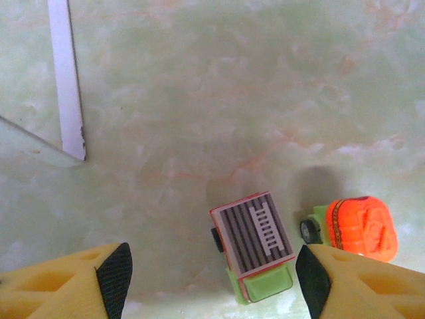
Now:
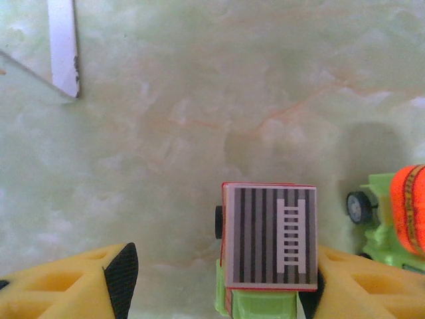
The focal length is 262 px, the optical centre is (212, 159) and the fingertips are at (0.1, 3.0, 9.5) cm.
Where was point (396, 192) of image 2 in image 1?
[328, 219]
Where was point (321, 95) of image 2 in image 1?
[275, 148]
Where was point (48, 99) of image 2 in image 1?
[59, 162]
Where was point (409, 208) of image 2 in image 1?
[336, 231]
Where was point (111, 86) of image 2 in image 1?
[112, 149]
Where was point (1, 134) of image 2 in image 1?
[17, 194]
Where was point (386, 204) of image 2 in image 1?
[324, 228]
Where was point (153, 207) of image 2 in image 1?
[152, 245]
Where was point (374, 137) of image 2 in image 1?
[316, 178]
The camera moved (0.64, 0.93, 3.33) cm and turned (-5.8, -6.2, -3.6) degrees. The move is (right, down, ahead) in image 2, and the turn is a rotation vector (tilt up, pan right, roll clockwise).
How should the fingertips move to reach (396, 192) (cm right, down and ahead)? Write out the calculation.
In image 1: (328, 219)
Lens distortion: small
Corrected for the turn = (328, 219) rotated by (5.8, 6.2, 3.6) degrees = (358, 202)
Disparity in x = 358 - 396 = -38 px
Pixels from centre = 358 - 212 = 146 px
Depth = (focal length · move right - pixels from centre · move ahead) / disparity = (262 · 0.64 - 146 · 3.33) / (-38) = (167.68 - 486.18) / (-38) = -318.5 / (-38) = 8.4 cm
Right of the camera = (x - centre x) · depth / focal length = (396 - 212) · 8.4 / 262 = 5.9 cm
Down from the camera = (y - centre y) · depth / focal length = (192 - 159) · 8.4 / 262 = 1.1 cm
From the fingertips = (right, down, depth) - fingertips = (5.9, 1.1, 8.4) - (0.1, 3.0, 9.5) = (5.8, -1.9, -1.1) cm
If I closed now, would that point be between the fingertips? no
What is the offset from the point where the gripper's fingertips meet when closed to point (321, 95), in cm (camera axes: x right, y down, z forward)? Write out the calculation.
In image 1: (275, 148)
Lens distortion: small
Corrected for the turn = (275, 148) rotated by (5.8, 6.2, 3.6) degrees = (308, 125)
Disparity in y = 125 - 95 = 30 px
Pixels from centre = 125 - 159 = -34 px
Depth = (focal length · move down - pixels from centre · move ahead) / disparity = (262 · 0.93 - (-34) · 3.33) / 30 = (243.66 - (-113.22)) / 30 = 356.88 / 30 = 11.9 cm
Right of the camera = (x - centre x) · depth / focal length = (321 - 212) · 11.9 / 262 = 5.0 cm
Down from the camera = (y - centre y) · depth / focal length = (95 - 159) · 11.9 / 262 = -2.9 cm
From the fingertips = (right, down, depth) - fingertips = (5.0, -2.9, 11.9) - (0.1, 3.0, 9.5) = (4.9, -5.9, 2.4) cm
If I closed now, would that point be between the fingertips? no
